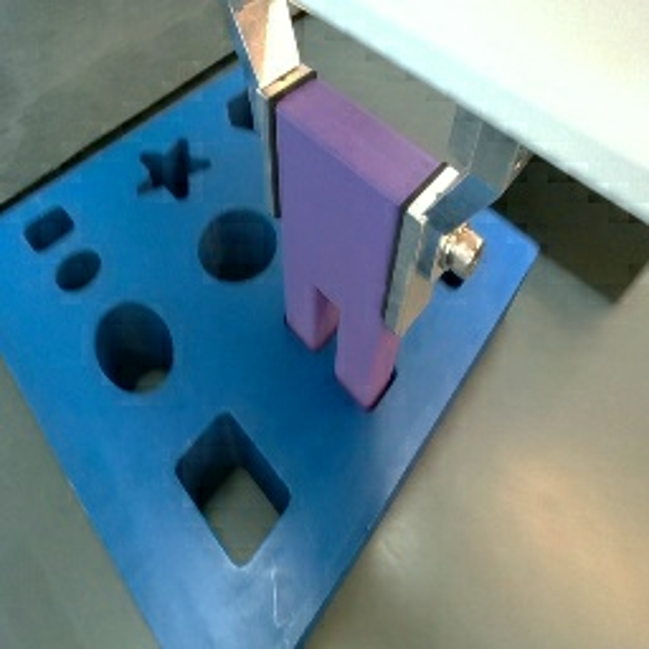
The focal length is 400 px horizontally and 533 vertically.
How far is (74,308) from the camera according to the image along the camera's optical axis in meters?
0.191

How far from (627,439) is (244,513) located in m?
0.215

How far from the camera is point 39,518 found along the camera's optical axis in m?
0.195

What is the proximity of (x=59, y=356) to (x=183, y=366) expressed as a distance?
0.187ft

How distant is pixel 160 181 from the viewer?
256mm

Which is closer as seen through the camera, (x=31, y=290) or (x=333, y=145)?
(x=333, y=145)

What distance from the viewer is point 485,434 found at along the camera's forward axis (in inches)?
8.77

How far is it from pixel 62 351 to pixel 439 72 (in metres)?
0.181

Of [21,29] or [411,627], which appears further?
[21,29]

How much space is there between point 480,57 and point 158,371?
0.211m

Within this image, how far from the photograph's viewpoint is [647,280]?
27.9 cm

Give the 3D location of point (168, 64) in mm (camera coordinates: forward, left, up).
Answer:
(369, 139, 185)

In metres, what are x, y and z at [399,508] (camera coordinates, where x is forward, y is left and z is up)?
(0.203, -0.042, -0.070)

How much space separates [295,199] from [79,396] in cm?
11.4

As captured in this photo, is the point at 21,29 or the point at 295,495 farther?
the point at 21,29

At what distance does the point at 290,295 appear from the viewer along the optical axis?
7.08 inches

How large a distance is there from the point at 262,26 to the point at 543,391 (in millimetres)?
214

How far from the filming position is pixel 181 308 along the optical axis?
0.193 meters

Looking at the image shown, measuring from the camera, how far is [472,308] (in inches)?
7.85

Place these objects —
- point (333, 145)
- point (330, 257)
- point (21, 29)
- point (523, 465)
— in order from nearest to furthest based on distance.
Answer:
point (333, 145)
point (330, 257)
point (523, 465)
point (21, 29)

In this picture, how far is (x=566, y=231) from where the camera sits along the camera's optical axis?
0.276 m

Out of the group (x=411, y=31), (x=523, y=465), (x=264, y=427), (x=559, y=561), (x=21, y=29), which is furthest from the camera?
(x=21, y=29)

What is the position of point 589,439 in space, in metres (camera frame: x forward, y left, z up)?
(0.223, -0.155, -0.048)
